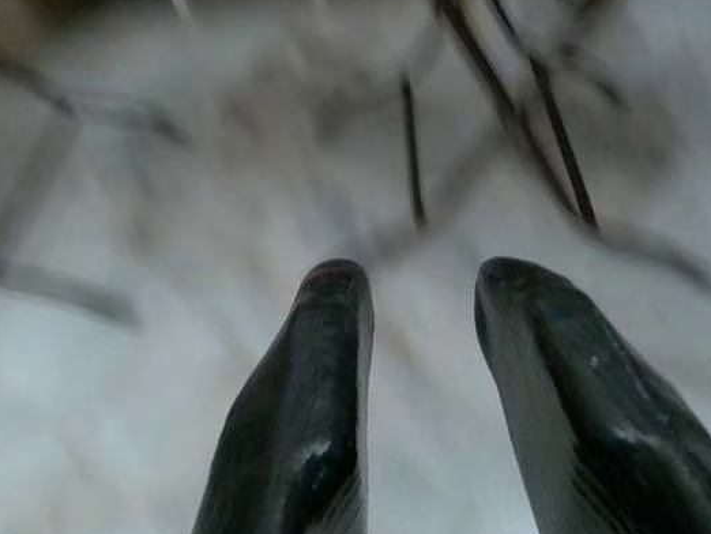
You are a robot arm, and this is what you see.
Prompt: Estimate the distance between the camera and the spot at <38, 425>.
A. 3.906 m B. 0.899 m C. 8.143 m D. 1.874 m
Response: B

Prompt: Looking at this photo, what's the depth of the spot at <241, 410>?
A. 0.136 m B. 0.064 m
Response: B

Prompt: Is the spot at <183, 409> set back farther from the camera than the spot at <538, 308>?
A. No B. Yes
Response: B

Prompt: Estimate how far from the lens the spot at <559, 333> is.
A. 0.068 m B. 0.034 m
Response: A

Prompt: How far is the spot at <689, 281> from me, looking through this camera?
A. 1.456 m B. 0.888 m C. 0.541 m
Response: B

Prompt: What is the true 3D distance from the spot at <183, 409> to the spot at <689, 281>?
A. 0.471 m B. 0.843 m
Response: B

